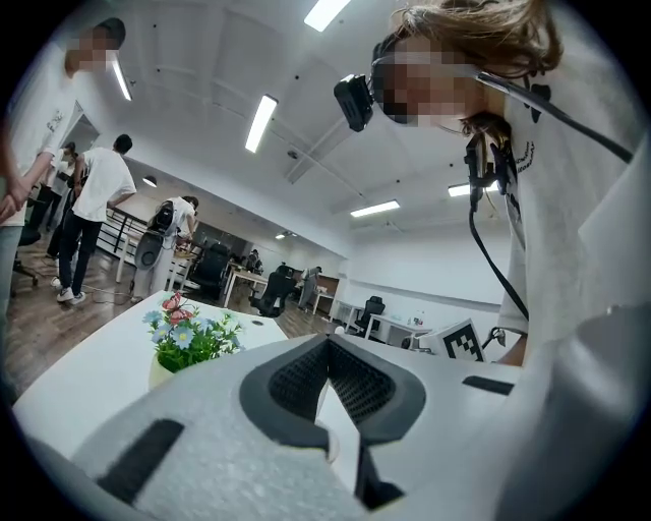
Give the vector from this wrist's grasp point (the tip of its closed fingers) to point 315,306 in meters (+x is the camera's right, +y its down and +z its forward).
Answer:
(-0.354, 1.645, 5.203)

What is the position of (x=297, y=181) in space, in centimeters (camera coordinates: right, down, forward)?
(-79.7, -221.5, 405.3)

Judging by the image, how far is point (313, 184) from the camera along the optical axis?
4033mm

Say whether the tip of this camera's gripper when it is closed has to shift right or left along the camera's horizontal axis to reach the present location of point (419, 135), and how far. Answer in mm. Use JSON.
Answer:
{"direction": "right", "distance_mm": 1460}

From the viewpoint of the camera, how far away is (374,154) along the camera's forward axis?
249.8 centimetres

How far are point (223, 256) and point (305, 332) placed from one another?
2357mm

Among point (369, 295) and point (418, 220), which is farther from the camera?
point (369, 295)

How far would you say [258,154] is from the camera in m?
3.313

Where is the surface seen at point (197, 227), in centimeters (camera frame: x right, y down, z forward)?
(-523.5, -130.9, 515.4)

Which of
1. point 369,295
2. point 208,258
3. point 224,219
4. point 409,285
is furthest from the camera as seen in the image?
point 224,219

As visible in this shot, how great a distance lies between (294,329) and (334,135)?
403.7cm

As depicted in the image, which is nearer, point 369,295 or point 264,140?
point 264,140

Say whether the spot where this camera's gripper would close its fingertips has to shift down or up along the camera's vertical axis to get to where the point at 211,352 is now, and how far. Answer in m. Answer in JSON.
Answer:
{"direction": "down", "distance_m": 0.099}

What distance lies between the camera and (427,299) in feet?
10.245

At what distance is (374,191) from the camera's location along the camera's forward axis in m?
3.484

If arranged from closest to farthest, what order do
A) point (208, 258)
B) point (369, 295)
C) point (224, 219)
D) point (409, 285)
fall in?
point (208, 258), point (409, 285), point (369, 295), point (224, 219)

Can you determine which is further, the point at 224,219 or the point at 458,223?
the point at 224,219

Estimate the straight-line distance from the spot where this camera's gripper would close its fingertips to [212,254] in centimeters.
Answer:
336.5

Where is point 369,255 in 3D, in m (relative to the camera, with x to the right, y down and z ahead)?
(1.426, -0.108, 4.828)

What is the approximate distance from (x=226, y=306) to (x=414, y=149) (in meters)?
4.471

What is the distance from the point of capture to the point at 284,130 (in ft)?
8.424

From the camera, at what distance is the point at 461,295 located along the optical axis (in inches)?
100.05

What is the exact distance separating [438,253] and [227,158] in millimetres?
5698

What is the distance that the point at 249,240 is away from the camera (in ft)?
17.087

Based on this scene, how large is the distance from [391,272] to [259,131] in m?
4.269

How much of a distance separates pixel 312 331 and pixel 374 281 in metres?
2.256

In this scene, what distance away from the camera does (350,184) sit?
139.58 inches
